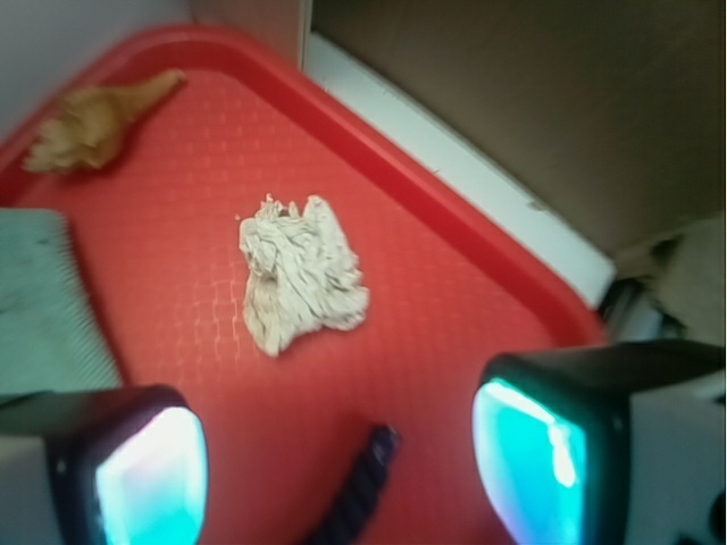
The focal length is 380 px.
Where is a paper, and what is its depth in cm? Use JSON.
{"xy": [297, 275], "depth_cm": 13.9}
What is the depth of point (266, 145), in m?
0.184
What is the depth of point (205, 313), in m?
0.164
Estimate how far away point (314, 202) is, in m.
0.145
